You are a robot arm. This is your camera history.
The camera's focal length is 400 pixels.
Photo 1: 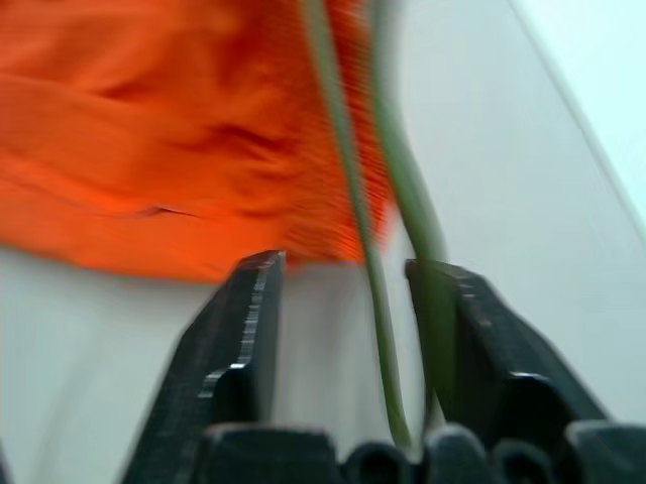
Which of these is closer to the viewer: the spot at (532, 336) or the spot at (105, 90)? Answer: the spot at (532, 336)
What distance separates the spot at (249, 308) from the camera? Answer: about 7 centimetres
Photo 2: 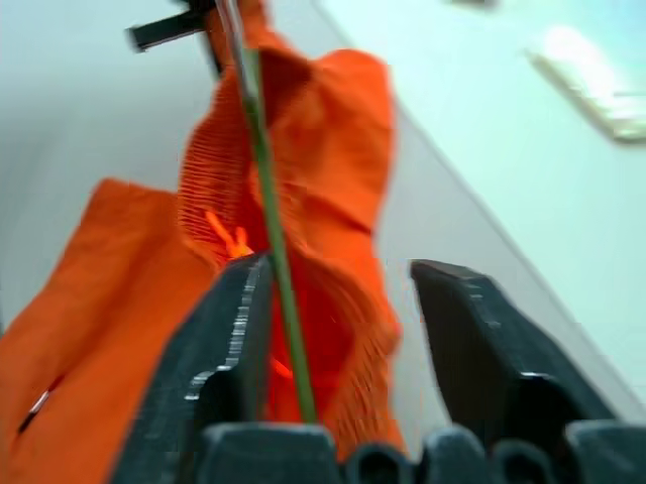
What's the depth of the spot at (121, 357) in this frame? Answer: about 21 centimetres
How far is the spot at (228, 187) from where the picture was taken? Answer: about 14 centimetres
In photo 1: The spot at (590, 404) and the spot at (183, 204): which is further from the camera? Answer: the spot at (183, 204)
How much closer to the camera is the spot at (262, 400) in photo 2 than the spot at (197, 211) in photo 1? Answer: 9 centimetres
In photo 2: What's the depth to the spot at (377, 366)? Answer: about 12 centimetres
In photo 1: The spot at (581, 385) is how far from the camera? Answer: about 6 centimetres
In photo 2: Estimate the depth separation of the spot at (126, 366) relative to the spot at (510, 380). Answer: about 15 centimetres
